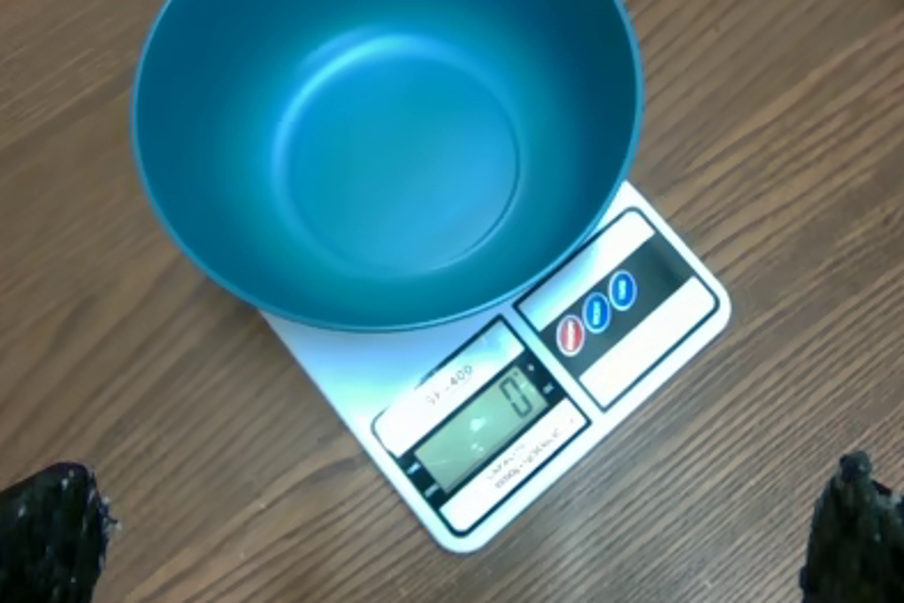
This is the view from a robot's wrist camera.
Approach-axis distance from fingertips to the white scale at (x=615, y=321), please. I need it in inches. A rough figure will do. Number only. 7
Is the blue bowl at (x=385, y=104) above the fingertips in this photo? Yes.
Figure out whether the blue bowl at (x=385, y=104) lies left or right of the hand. left
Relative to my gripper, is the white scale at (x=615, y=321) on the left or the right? right
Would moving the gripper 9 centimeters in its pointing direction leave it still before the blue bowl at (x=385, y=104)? Yes.
